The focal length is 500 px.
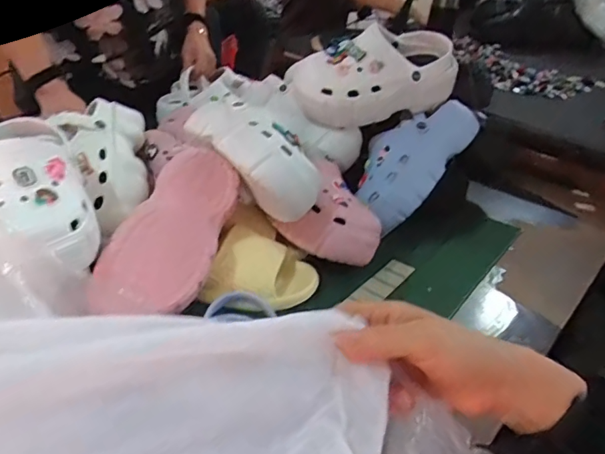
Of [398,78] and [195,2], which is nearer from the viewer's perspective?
[398,78]

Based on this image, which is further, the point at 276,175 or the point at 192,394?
the point at 276,175

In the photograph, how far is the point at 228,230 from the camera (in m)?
0.685

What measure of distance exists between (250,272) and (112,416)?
1.392ft

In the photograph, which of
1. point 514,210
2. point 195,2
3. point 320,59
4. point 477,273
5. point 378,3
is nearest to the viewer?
point 320,59

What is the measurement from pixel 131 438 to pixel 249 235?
18.41 inches

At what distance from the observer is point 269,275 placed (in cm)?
65.7

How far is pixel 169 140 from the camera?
787 mm

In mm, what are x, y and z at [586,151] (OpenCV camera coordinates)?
(562, -149, 987)

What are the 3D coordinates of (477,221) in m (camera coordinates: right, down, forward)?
(0.357, -0.012, 1.021)

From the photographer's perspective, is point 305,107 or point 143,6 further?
point 143,6

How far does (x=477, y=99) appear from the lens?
3.555ft

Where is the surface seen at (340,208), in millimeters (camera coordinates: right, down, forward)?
(53, -26, 705)

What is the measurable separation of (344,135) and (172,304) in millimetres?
381

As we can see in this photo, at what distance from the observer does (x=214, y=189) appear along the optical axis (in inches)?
25.45

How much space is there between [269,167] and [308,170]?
0.053 metres

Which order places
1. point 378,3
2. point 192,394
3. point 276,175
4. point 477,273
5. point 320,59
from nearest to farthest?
point 192,394
point 276,175
point 320,59
point 477,273
point 378,3

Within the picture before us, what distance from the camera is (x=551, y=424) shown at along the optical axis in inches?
11.64

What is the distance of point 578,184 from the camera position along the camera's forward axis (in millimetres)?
1123

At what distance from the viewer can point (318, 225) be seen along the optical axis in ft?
2.285

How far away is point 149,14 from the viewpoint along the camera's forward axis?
107.7 centimetres

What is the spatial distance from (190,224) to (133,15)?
2.215 ft

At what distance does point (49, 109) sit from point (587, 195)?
1.154m
